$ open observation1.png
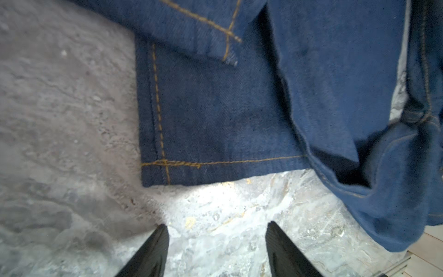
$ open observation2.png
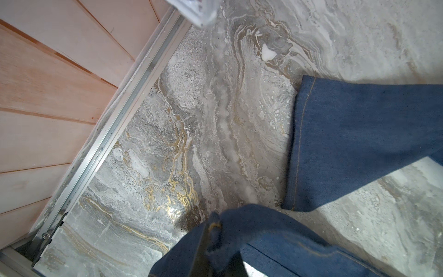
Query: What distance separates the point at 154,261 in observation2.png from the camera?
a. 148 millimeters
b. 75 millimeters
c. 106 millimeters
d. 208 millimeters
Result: d
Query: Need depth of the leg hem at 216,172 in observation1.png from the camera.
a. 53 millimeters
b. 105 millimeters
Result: b
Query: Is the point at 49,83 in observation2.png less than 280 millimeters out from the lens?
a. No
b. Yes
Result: b
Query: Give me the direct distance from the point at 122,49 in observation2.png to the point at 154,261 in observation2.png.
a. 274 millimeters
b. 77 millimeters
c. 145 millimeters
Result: a
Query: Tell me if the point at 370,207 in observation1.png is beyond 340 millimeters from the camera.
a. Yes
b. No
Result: b
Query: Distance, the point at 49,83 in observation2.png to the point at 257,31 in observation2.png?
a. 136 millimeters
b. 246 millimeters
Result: b
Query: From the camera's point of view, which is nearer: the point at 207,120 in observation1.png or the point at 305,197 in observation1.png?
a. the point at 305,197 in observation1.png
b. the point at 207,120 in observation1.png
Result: b
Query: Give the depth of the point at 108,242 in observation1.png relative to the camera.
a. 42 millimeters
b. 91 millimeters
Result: b
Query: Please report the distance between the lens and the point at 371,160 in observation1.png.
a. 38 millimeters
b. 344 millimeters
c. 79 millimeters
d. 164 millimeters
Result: d
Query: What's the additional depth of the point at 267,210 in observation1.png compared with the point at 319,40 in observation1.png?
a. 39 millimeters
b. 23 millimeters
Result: a
